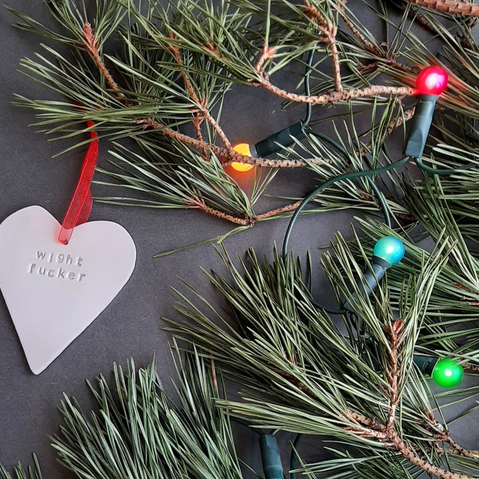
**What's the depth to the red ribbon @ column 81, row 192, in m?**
0.455

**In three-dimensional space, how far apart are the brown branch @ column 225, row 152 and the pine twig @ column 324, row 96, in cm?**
6.5

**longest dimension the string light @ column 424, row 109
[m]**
0.041

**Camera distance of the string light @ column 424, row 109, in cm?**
37.9

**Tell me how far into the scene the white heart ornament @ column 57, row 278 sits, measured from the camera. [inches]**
18.1

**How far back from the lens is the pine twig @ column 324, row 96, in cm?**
36.3

